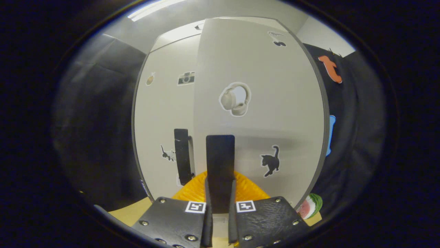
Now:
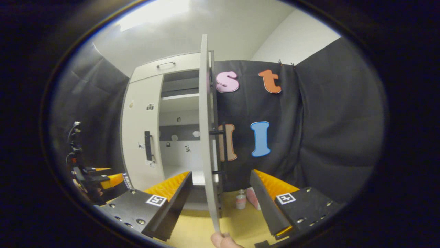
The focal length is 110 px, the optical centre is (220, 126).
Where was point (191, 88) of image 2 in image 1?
hidden
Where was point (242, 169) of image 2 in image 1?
hidden
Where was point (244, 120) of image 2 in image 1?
hidden
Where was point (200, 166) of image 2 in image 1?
hidden
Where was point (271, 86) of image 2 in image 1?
[333, 75]
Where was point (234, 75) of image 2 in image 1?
hidden
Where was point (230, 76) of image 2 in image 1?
hidden
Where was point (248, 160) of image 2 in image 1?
hidden
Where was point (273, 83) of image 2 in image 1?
[334, 72]
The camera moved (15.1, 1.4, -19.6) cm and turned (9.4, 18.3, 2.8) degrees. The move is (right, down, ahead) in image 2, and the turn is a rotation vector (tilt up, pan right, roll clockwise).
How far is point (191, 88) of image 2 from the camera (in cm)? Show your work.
Same point in image 1: hidden, so can't triangulate
Estimated depth ≈ 67.6 cm
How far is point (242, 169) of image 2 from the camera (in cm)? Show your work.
Same point in image 1: hidden, so can't triangulate
Estimated depth ≈ 78.1 cm
